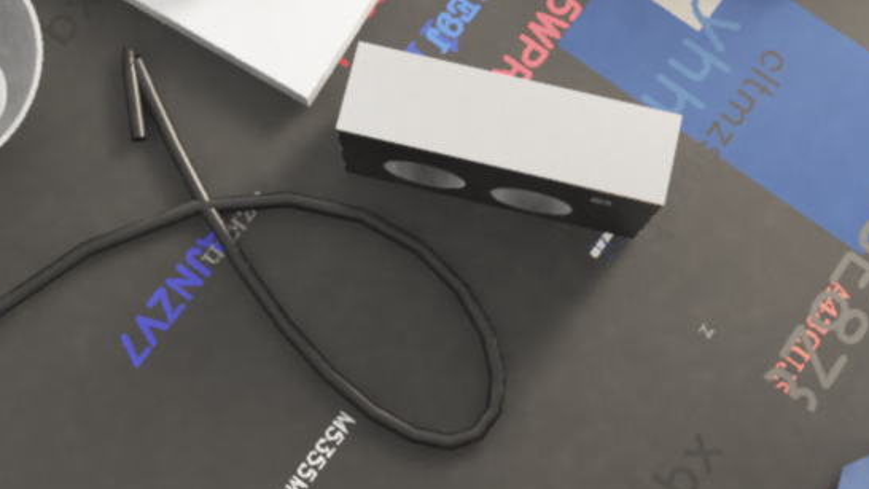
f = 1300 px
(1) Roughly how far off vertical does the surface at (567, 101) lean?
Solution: 90°.
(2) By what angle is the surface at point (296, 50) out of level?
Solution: 0°.
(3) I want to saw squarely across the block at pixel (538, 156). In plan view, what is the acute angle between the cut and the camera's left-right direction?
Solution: 81°.
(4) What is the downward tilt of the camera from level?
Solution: 79°.
